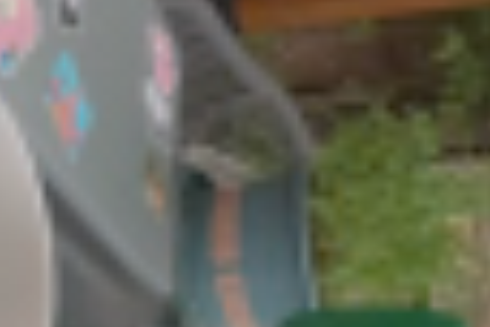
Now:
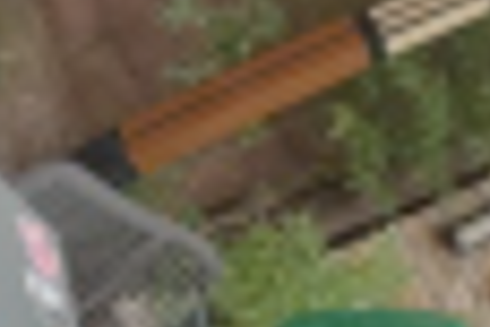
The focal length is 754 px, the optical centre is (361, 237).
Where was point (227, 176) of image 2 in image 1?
[321, 62]
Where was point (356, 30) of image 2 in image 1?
out of view
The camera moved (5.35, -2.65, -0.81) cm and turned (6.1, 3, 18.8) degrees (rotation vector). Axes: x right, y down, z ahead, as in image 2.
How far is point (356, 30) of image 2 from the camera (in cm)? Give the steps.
Same point in image 1: out of view, so can't triangulate
Estimated depth ≈ 254.6 cm
